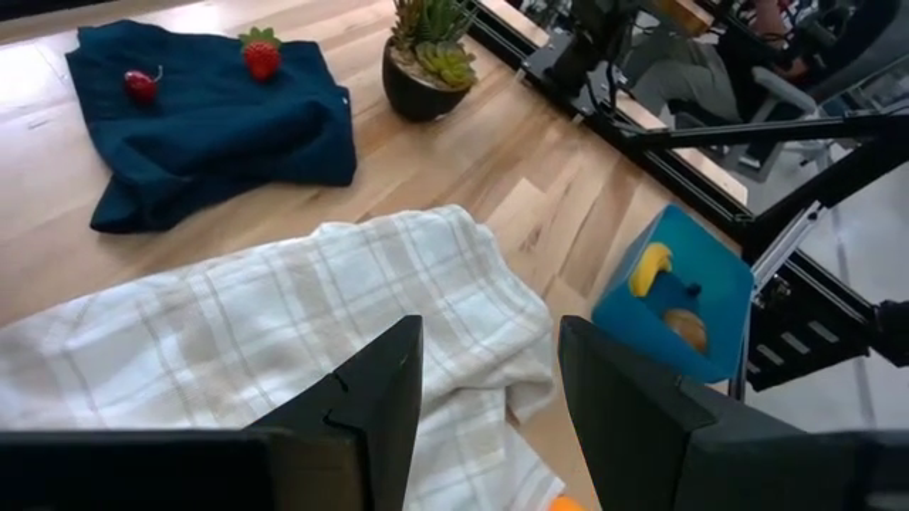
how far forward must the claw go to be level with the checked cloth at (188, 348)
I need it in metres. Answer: 0.139 metres
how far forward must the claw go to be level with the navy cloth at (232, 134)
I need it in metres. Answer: 0.273 metres
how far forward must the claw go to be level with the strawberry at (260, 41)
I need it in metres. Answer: 0.381 metres
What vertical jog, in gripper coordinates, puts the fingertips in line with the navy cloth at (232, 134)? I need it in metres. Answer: 0.025 metres up
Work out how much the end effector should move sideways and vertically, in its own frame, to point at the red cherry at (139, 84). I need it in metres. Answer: 0.269 metres to the left; 0.063 metres up
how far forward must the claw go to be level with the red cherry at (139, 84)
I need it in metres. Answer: 0.298 metres
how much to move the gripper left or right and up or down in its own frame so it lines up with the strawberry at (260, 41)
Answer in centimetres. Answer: 19.9 centimetres to the left; 10.2 centimetres up
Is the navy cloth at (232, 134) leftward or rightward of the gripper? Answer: Left
